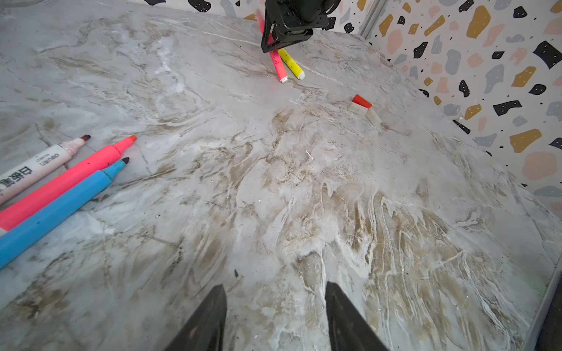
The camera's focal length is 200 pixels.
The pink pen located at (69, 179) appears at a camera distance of 6.7 inches.
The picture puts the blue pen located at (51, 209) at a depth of 6.1 inches.
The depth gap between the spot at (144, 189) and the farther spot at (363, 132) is 6.7 inches.
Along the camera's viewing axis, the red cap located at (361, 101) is 15.9 inches out.
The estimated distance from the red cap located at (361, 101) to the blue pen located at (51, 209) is 18.3 inches.
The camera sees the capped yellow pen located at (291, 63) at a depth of 15.8 inches.
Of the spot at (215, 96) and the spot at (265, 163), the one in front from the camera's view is the spot at (265, 163).
